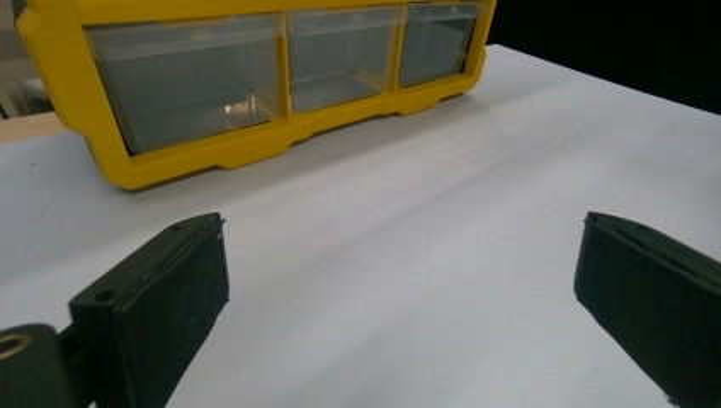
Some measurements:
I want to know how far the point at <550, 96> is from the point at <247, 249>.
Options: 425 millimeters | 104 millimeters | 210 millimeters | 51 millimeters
425 millimeters
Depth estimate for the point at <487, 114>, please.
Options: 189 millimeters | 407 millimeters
407 millimeters
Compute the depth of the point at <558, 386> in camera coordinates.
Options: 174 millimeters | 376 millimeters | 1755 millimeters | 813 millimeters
174 millimeters
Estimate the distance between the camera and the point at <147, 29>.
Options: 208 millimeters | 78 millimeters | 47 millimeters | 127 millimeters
208 millimeters
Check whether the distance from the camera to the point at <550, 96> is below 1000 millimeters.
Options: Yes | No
Yes
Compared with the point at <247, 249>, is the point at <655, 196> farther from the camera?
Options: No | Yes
Yes
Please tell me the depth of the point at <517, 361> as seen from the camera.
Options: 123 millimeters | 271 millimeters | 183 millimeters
183 millimeters
